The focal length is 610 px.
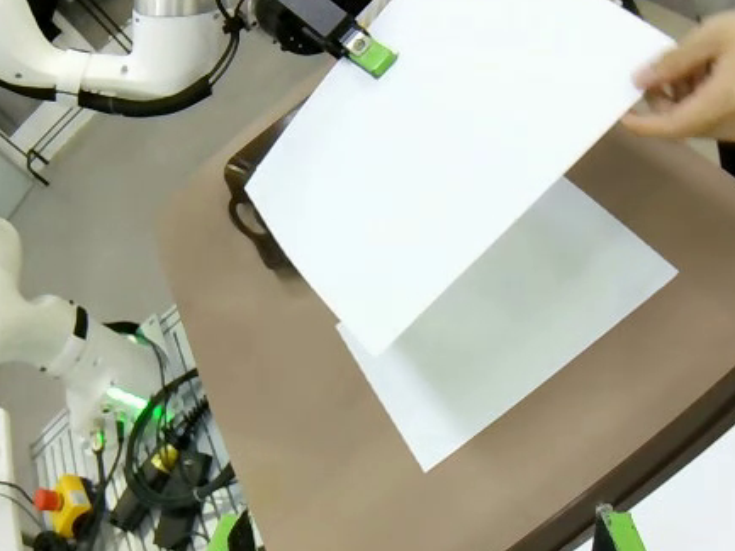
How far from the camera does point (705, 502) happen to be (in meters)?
0.387

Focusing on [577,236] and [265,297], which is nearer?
[577,236]

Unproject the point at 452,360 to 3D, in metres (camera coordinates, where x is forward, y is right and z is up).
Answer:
(0.575, 0.081, -0.080)

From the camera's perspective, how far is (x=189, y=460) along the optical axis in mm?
848

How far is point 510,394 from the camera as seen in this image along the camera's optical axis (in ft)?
1.729

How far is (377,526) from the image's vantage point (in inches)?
20.43

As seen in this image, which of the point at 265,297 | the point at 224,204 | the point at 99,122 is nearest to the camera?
the point at 265,297

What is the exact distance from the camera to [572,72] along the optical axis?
15.07 inches

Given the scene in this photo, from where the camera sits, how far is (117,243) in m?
2.848

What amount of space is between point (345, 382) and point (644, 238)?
333 millimetres

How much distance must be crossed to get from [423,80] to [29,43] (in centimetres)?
45.5

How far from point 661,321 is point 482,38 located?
0.930 ft

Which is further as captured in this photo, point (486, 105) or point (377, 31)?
point (377, 31)

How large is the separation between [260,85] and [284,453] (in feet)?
8.708

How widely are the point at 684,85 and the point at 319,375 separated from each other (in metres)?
0.453

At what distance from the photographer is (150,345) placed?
1.000 m

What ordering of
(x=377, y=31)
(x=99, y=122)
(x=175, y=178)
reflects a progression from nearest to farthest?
(x=377, y=31) → (x=175, y=178) → (x=99, y=122)

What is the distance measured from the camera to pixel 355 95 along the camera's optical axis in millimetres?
473

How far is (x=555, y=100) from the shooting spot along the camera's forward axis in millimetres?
384

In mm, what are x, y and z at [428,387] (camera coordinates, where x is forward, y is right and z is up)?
(572, 58, -106)

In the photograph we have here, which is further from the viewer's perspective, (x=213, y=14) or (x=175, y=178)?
(x=175, y=178)

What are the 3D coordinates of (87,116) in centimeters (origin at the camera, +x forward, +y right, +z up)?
(406.4, -205.1, 119.9)

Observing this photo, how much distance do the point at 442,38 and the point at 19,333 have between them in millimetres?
677
